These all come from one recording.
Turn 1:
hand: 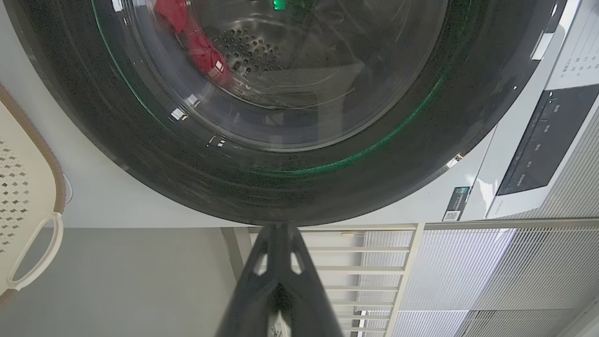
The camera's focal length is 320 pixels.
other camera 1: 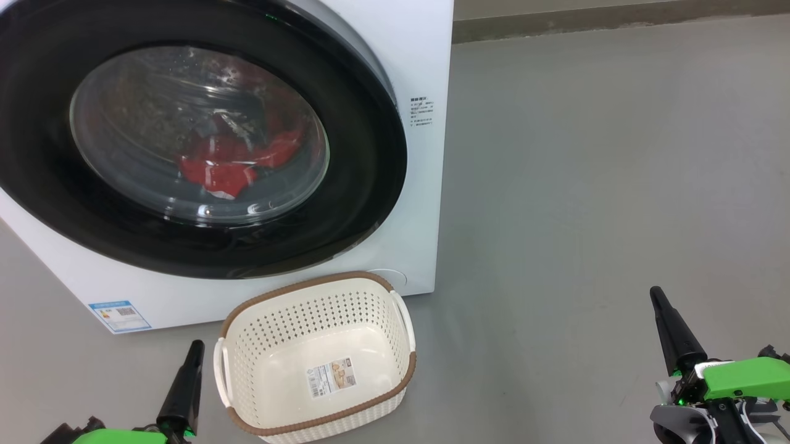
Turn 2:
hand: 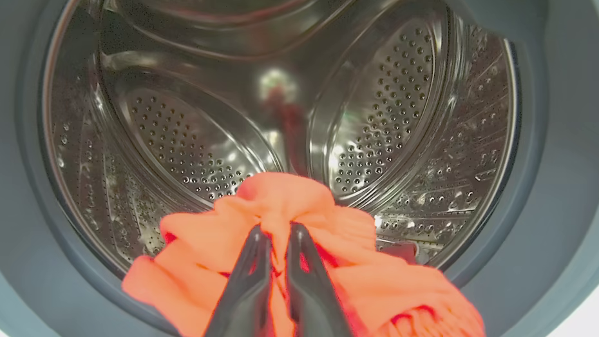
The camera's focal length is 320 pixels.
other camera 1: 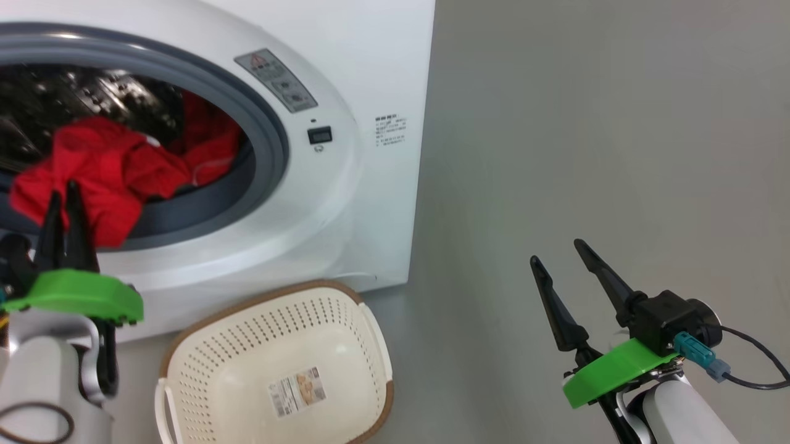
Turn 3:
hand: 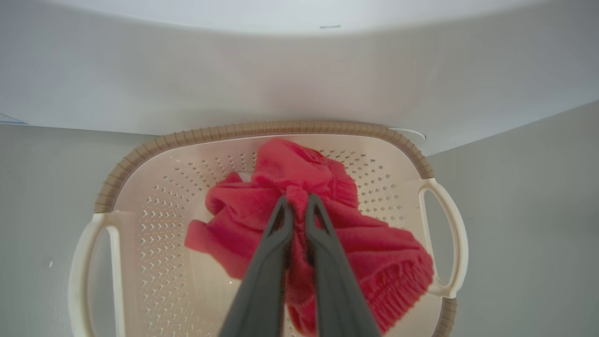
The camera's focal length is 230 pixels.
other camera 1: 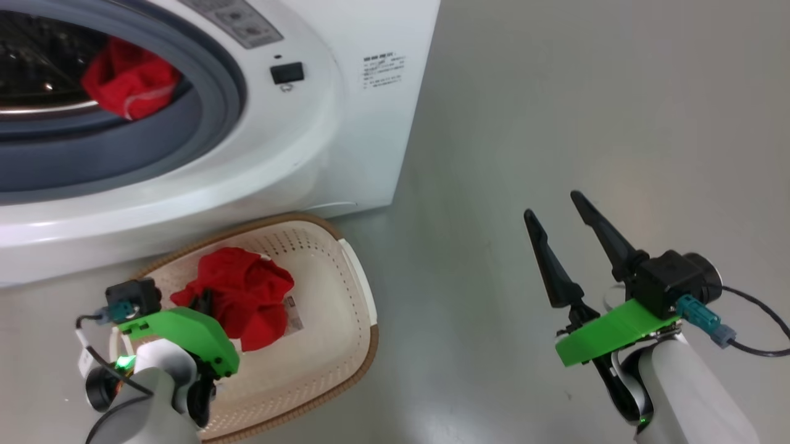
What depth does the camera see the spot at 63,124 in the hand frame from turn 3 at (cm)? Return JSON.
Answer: {"answer_cm": 17.1}
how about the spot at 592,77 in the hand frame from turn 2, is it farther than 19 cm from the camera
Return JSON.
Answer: {"answer": false}
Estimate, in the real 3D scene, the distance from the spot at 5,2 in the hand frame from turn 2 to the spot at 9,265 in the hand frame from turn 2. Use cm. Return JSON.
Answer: {"answer_cm": 13.5}
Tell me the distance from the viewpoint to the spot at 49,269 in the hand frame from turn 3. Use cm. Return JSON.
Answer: {"answer_cm": 15.8}
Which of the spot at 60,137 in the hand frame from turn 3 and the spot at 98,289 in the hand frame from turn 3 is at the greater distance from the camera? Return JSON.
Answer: {"answer": "spot at 98,289 in the hand frame from turn 3"}
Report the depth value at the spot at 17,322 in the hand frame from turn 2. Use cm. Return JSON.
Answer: {"answer_cm": 15.8}
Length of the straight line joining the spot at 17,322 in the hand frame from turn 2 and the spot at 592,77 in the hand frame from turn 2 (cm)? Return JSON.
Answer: {"answer_cm": 30.8}
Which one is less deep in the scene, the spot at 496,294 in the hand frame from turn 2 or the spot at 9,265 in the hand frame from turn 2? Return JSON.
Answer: {"answer": "spot at 9,265 in the hand frame from turn 2"}
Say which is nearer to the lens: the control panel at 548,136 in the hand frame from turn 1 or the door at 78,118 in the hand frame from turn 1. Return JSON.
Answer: {"answer": "door"}
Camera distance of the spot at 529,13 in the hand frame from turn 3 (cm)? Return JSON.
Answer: {"answer_cm": 13.5}
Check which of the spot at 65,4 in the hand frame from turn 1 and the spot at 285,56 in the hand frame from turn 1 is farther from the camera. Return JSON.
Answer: {"answer": "spot at 285,56 in the hand frame from turn 1"}
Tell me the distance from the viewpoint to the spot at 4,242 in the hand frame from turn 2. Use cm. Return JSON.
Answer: {"answer_cm": 15.7}
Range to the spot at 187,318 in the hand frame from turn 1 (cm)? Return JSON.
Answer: {"answer_cm": 117.5}
